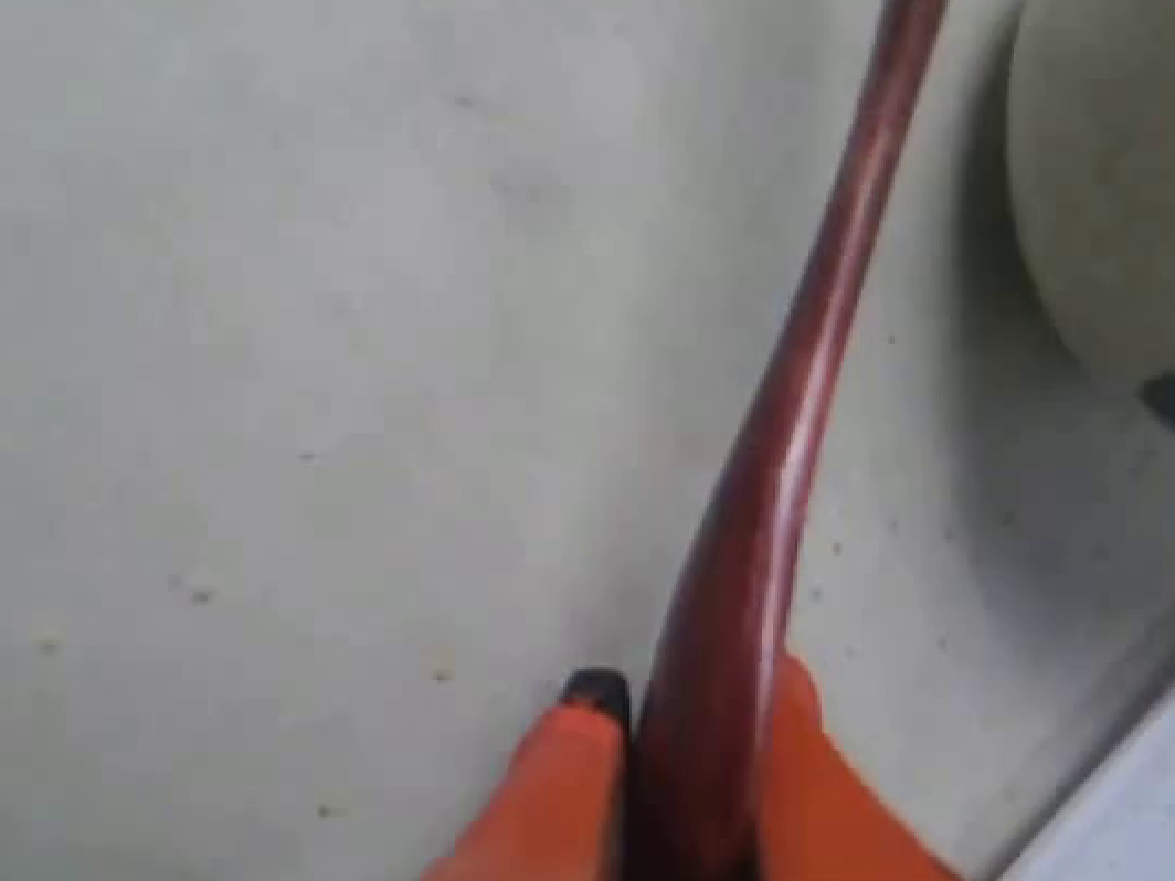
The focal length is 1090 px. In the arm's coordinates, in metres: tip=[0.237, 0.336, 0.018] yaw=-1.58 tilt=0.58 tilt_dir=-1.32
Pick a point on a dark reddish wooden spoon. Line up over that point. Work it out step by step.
Dark reddish wooden spoon: pixel (809, 394)
Spot straight below the gripper: (558, 676)
Error right in the picture ≈ 0.001 m
Error up in the picture ≈ 0.043 m
Picture right, in the arm's axes = (cos(yaw), sin(yaw)) = (cos(-1.58), sin(-1.58)) = (-0.009, -1.000)
Picture up, in the arm's axes = (-sin(yaw), cos(yaw)) = (1.000, -0.009)
Move = error right · picture right + error up · picture up = 0.001 · (-0.009, -1.000) + 0.043 · (1.000, -0.009) = (0.043, -0.001) m
Goal = tip + move = (0.237, 0.336) + (0.043, -0.001) = (0.280, 0.335) m
Distance to move = √(0.043² + (-0.001)²) = 0.043 m
Lined up before the move (within 0.02 m)? 0.043 ≥ 0.02, so no
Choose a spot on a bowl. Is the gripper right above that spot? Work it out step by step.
Bowl: pixel (1109, 197)
Spot straight below the gripper: (558, 676)
Error right in the picture ≈ 0.060 m
Error up in the picture ≈ 0.063 m
Picture right, in the arm's axes = (cos(yaw), sin(yaw)) = (cos(-1.58), sin(-1.58)) = (-0.009, -1.000)
Picture up, in the arm's axes = (-sin(yaw), cos(yaw)) = (1.000, -0.009)
Move = error right · picture right + error up · picture up = 0.060 · (-0.009, -1.000) + 0.063 · (1.000, -0.009) = (0.062, -0.061) m
Goal = tip + move = (0.237, 0.336) + (0.062, -0.061) = (0.299, 0.275) m
Distance to move = √(0.062² + (-0.061)²) = 0.087 m
Lined up (within 0.02 m)? 0.087 ≥ 0.02, so no
